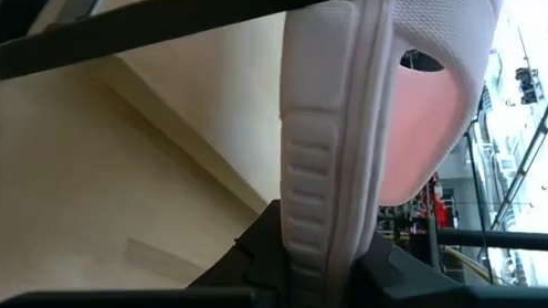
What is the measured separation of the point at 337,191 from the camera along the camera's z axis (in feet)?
0.23

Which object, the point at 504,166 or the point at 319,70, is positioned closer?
the point at 319,70

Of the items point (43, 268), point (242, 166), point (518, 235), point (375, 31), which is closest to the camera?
point (375, 31)

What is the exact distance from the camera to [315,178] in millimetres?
69

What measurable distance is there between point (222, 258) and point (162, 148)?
127 mm

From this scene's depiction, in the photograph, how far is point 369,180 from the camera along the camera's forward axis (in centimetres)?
6.8

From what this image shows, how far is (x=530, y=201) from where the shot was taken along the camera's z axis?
4239 millimetres

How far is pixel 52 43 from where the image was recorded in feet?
0.30

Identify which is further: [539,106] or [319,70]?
[539,106]

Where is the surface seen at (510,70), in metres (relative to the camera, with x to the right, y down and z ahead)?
(2.692, -0.955, 4.061)

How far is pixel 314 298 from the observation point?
7.8 cm

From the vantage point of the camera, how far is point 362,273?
6.8 centimetres

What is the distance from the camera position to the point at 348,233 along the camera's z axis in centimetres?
7.0

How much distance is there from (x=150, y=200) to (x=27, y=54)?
90mm

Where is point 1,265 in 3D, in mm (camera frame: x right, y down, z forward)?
(-84, 34, 108)

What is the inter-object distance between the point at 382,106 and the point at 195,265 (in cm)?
16.6

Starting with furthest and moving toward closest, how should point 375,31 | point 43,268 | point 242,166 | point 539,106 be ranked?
point 539,106 → point 242,166 → point 43,268 → point 375,31

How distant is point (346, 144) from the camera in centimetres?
6.6

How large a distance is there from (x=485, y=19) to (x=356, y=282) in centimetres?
6.0

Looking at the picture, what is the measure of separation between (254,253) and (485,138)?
198.86 inches

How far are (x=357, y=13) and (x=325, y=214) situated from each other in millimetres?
38

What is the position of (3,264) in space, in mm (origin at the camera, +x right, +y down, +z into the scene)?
(-84, 34, 109)

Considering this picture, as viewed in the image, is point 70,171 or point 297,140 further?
point 70,171
